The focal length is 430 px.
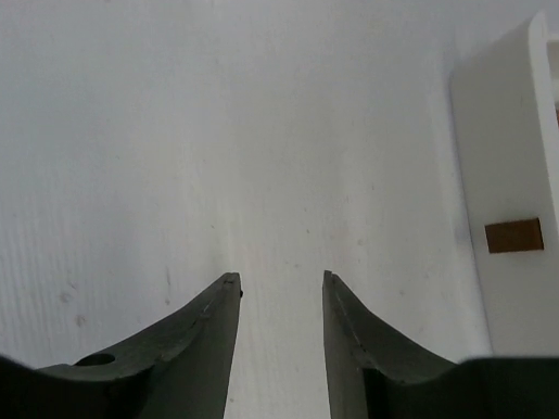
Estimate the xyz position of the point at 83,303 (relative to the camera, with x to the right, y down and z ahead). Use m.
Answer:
(-0.111, 0.053, 0.242)

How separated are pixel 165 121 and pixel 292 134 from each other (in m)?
0.081

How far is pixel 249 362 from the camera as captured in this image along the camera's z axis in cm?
26.1

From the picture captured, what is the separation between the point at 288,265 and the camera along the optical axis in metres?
0.274

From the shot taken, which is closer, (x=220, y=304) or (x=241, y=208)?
(x=220, y=304)

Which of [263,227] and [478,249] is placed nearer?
[263,227]

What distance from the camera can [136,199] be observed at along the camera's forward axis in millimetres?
256

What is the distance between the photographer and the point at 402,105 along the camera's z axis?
0.310 metres

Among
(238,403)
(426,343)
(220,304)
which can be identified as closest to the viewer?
(220,304)

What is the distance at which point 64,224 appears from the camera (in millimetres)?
244

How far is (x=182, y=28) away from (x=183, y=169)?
90mm

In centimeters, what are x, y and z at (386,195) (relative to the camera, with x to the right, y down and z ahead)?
(7.6, -0.9, 29.8)

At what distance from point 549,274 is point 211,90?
24.0 centimetres

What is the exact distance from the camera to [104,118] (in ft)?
0.843

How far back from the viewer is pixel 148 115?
0.864 feet

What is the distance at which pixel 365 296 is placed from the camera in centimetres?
28.5

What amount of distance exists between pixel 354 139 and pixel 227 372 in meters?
0.210

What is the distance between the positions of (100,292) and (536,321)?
0.273m

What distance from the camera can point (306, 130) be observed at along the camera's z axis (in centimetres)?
28.9

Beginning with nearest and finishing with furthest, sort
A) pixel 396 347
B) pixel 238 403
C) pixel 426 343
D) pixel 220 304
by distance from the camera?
pixel 396 347, pixel 220 304, pixel 238 403, pixel 426 343

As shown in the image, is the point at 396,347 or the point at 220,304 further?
the point at 220,304

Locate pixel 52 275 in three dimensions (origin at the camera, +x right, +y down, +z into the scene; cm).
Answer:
(-12.7, 3.7, 24.0)

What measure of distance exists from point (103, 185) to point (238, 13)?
0.140 m
